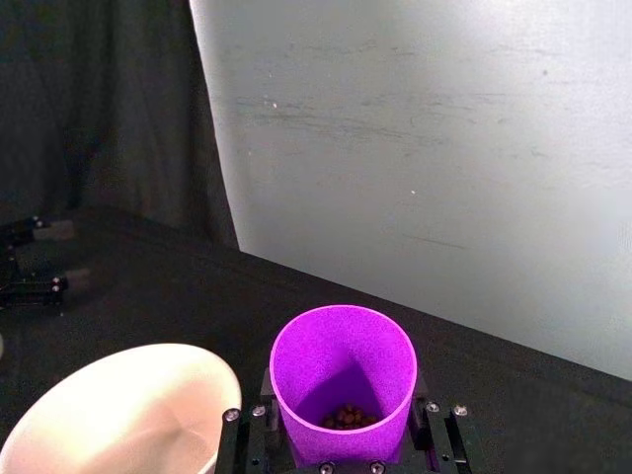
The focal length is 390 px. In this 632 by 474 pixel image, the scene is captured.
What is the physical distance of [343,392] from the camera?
0.172 m

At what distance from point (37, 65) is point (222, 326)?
0.644m

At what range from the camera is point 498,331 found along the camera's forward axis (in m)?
0.721

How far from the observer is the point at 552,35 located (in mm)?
521

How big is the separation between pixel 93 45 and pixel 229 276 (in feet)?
1.854

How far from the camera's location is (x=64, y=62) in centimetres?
73.1

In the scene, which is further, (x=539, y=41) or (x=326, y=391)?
(x=539, y=41)

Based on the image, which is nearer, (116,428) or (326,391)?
(326,391)

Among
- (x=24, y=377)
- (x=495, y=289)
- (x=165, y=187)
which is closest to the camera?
(x=24, y=377)

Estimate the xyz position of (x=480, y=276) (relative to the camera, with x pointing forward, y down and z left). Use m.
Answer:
(0.702, 0.070, -0.299)

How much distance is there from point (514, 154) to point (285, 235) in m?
0.529

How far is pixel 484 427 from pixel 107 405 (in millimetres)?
290

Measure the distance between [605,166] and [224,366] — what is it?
0.573 m

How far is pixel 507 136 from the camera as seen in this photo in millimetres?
596

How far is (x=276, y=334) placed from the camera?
42.0cm

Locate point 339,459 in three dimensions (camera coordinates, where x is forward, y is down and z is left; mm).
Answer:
(127, 73, -8)

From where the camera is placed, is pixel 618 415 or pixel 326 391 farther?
pixel 618 415

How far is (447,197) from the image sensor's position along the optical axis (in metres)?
0.683

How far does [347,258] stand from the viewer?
862mm

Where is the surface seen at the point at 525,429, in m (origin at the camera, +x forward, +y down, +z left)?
(0.306, 0.152, -0.167)

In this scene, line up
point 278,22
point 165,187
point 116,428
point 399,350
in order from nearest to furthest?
point 399,350 → point 116,428 → point 278,22 → point 165,187

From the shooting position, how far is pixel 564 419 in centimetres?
31.3

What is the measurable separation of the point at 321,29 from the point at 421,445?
727 mm
